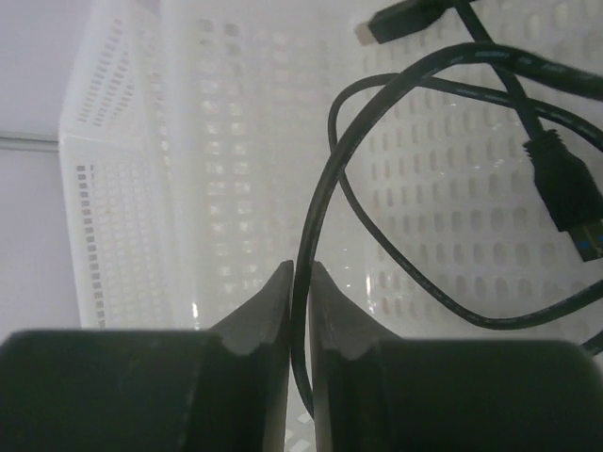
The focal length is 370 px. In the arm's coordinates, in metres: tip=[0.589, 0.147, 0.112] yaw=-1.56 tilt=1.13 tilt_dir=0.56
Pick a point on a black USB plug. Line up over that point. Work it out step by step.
Black USB plug: at (405, 18)
Spot straight below the gripper: (403, 263)
Error right in the image ≈ 0.009 m
Error up in the image ≈ 0.126 m
Image right, in the arm's axes = (cos(yaw), sin(yaw)) = (cos(-1.56), sin(-1.56)) = (0.011, -1.000)
Image up, in the arm's axes = (-sin(yaw), cos(yaw)) = (1.000, 0.011)
Move = error right × image right + error up × image up = 0.009 × (0.011, -1.000) + 0.126 × (1.000, 0.011) = (0.126, -0.008) m
Goal = tip + move = (0.589, 0.147) + (0.126, -0.008) = (0.715, 0.139) m
Distance to move = √(0.126² + (-0.008)²) = 0.126 m
Lined up already (within 0.02 m)? 0.126 ≥ 0.02, so no
